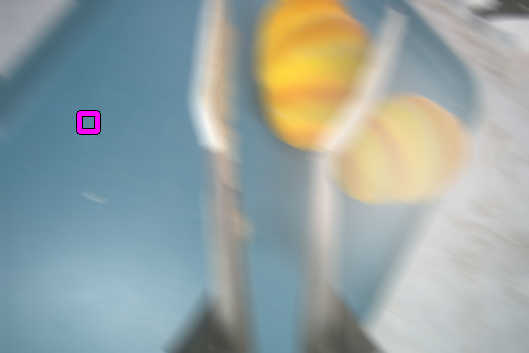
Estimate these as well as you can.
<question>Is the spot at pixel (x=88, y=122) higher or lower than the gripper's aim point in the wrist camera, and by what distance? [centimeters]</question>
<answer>5.9 centimeters up</answer>
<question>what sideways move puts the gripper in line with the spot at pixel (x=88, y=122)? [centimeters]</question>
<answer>11.4 centimeters to the left</answer>
